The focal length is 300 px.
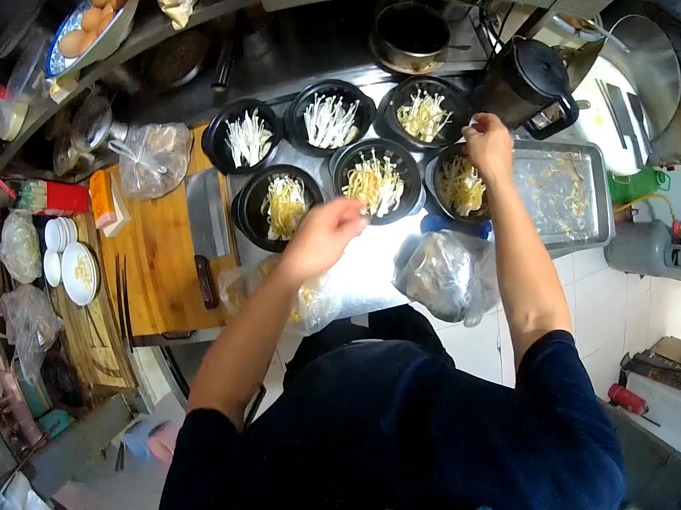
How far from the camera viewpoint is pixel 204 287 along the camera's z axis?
0.621 metres

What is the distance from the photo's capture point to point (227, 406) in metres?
0.335

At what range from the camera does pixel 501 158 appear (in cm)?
39.9

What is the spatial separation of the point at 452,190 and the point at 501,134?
20.0cm

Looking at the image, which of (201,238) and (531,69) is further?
(201,238)

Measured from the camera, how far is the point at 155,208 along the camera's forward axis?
63.6cm

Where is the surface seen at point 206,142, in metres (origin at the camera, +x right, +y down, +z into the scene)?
(-0.302, -0.242, 0.578)

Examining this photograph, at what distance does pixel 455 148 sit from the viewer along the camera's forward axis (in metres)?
0.591

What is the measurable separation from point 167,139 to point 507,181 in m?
0.664

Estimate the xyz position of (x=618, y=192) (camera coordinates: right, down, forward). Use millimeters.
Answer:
(1755, -367, 1225)

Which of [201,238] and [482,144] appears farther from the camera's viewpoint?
[201,238]

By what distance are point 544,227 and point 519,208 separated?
0.358 metres

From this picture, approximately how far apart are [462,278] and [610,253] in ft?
6.215

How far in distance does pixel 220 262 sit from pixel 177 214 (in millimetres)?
166

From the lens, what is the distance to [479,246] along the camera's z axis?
1.668 feet

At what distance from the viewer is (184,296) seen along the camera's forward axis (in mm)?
641

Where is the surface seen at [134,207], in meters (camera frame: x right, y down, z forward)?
(-0.547, -0.114, 0.643)

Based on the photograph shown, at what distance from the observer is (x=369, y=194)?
0.601 m

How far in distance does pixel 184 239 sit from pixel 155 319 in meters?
0.234

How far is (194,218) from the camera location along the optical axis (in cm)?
64.1
